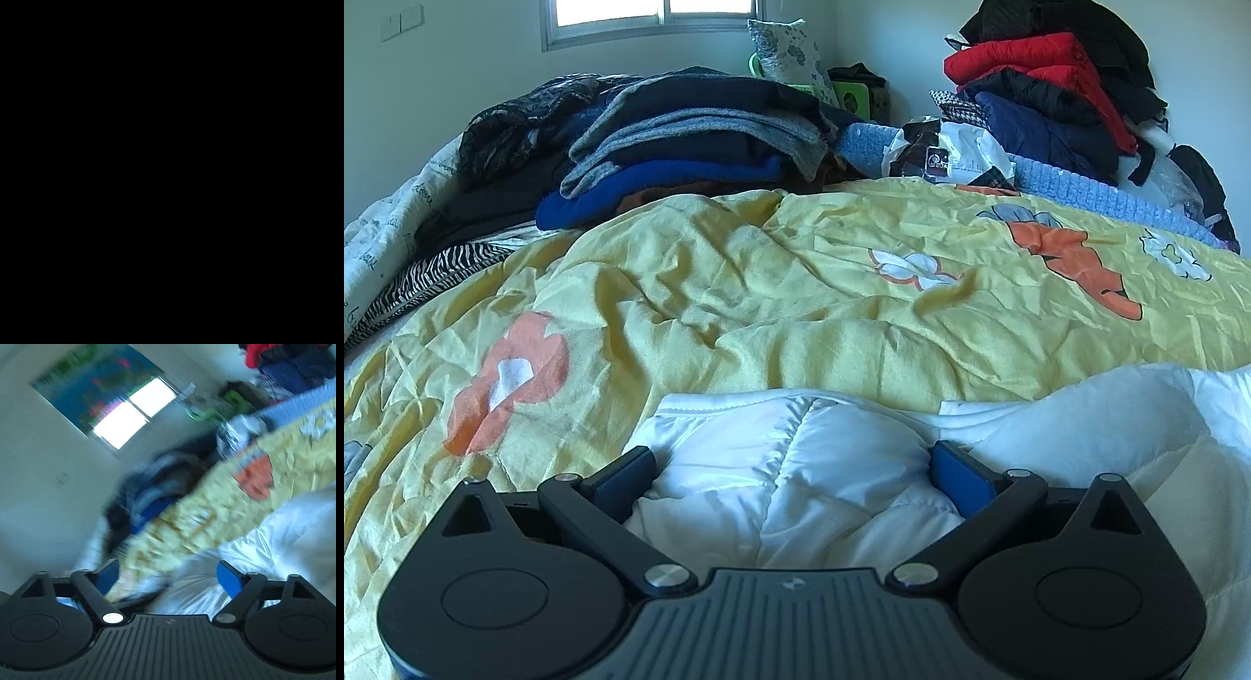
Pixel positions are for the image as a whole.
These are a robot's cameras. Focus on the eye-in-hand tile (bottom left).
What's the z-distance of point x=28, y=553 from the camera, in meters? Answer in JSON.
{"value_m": 1.68}
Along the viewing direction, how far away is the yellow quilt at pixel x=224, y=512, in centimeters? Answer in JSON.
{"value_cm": 35}
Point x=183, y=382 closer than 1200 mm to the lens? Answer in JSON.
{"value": false}
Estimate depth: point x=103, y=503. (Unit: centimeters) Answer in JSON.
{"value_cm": 193}
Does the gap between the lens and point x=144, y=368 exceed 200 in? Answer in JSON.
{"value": false}
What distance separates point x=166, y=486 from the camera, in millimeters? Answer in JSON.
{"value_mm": 545}
